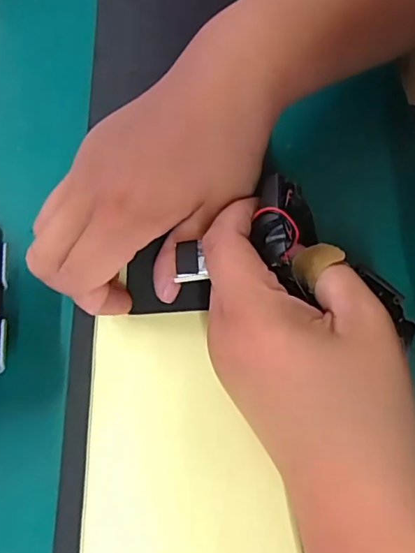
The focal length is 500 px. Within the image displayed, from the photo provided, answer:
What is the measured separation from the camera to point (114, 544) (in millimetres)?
264

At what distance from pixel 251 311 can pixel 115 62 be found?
0.219 m

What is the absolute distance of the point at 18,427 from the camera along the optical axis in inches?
9.95

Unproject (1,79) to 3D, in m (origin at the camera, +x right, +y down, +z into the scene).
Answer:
(-0.133, -0.131, 0.319)

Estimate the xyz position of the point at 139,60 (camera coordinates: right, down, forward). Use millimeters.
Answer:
(-45, -148, 322)

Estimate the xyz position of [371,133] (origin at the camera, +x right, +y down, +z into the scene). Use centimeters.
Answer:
(10.3, -9.2, 29.7)

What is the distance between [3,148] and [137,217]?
136 mm

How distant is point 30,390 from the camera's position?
0.259 metres

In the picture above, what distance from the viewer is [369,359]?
0.191 meters

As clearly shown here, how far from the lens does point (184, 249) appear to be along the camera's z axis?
0.229m

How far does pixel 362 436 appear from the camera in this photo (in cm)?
18.6

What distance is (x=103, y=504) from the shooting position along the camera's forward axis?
26.8cm

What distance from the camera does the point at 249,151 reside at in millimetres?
220

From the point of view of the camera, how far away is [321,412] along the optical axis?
7.44 inches
